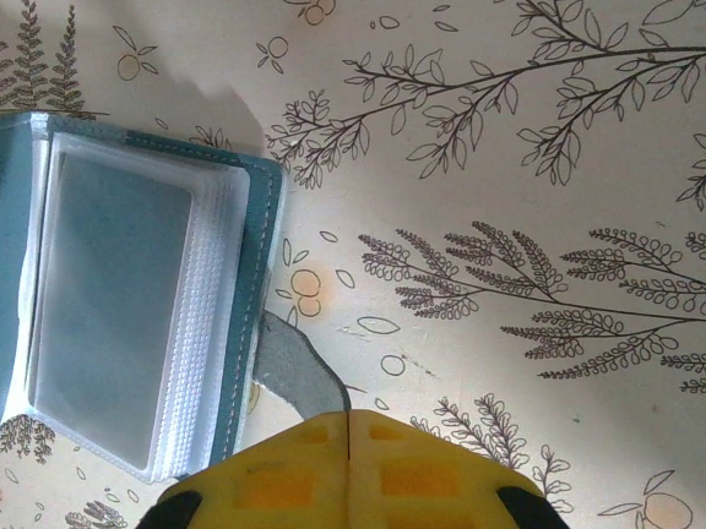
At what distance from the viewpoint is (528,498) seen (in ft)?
0.202

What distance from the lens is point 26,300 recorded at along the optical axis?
0.455 ft

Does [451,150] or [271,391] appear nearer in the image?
[451,150]

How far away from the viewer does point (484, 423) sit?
4.76 inches

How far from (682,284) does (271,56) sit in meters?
0.113

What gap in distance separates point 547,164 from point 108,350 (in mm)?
125

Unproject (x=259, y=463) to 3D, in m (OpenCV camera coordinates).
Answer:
(-0.014, 0.030, 0.071)

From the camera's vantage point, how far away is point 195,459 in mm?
141

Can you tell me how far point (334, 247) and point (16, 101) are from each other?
0.129 m

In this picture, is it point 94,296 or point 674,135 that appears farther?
point 94,296

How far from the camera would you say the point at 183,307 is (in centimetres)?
12.4

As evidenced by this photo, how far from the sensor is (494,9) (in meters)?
0.108

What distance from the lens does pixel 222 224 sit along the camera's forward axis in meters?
0.126

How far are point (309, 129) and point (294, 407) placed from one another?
0.078 metres

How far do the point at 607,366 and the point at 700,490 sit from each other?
0.032 meters

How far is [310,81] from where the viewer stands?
0.125m

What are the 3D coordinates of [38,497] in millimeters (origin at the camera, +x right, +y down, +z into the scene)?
(-123, 92, 185)

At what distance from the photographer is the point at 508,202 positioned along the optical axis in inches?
4.42

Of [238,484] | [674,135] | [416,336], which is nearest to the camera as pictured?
[238,484]

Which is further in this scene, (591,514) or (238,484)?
(591,514)

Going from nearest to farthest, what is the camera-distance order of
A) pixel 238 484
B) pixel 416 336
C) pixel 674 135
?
1. pixel 238 484
2. pixel 674 135
3. pixel 416 336

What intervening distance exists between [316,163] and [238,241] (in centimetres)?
3.0

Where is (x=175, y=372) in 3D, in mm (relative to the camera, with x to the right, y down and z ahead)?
(-48, 29, 129)
